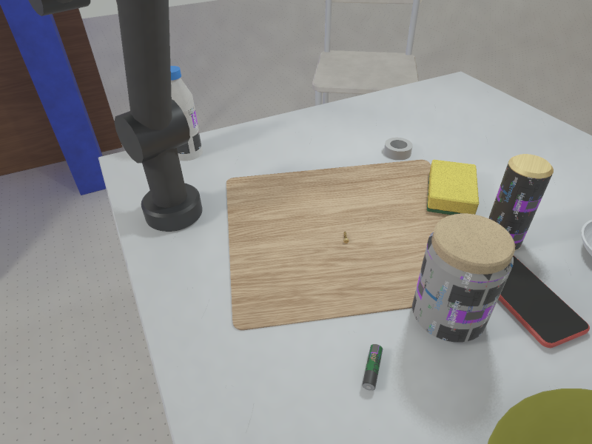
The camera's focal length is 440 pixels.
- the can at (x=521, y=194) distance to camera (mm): 556
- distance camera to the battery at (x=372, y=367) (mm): 472
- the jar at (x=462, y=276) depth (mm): 437
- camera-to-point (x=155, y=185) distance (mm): 631
